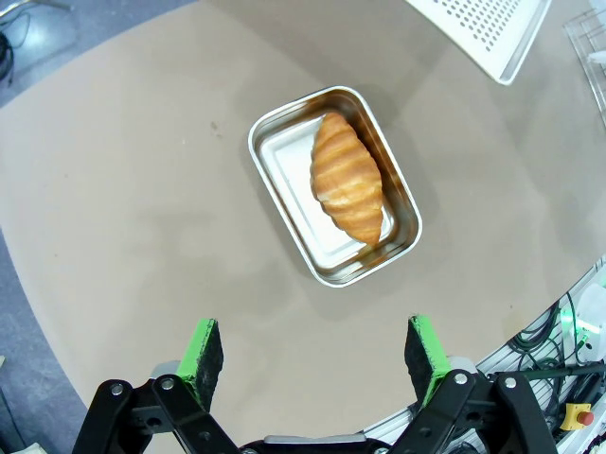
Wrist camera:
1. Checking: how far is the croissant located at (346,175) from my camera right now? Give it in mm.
339 mm.
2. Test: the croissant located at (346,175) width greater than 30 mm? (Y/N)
Y.
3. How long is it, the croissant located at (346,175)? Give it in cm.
11.7 cm.
